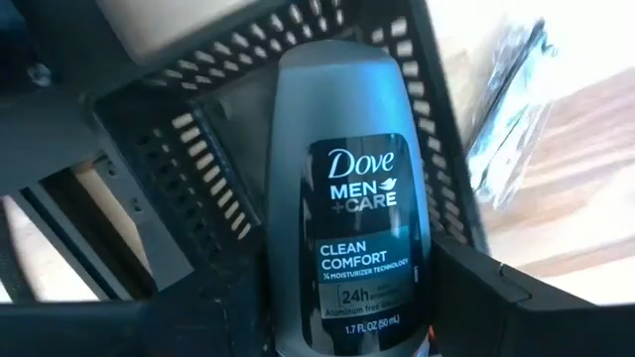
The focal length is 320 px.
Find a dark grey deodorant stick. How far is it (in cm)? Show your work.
Pixel: (349, 242)
Endpoints: (268, 198), (425, 198)
Span in the image = 425 - 268 = 157 px
Physical span ≈ 3.9 cm
Depth = focal length · physical span / span in the image = 320 · 3.9 / 157 = 7.9 cm
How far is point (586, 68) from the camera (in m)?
0.141
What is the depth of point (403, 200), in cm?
7.6
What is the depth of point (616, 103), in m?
0.146
